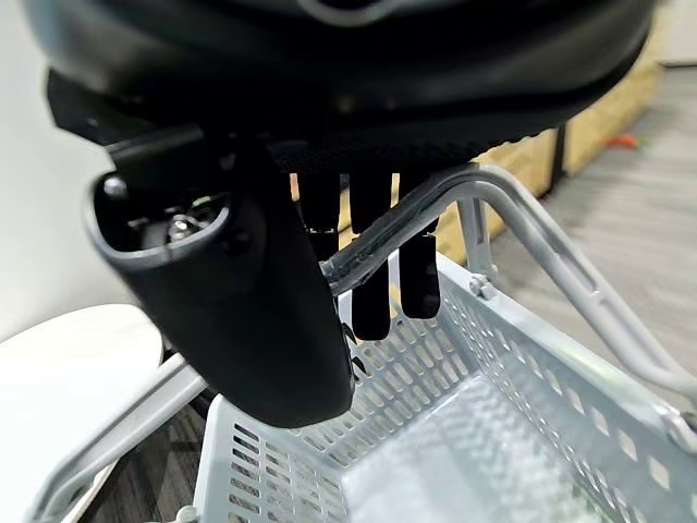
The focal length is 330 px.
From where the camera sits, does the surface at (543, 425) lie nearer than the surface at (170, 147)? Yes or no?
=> No.
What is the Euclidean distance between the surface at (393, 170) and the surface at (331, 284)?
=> 37 mm.
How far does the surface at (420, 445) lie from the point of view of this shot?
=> 389 mm.
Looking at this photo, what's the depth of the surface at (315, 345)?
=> 69 mm.
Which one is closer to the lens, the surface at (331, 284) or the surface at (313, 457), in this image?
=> The surface at (331, 284).
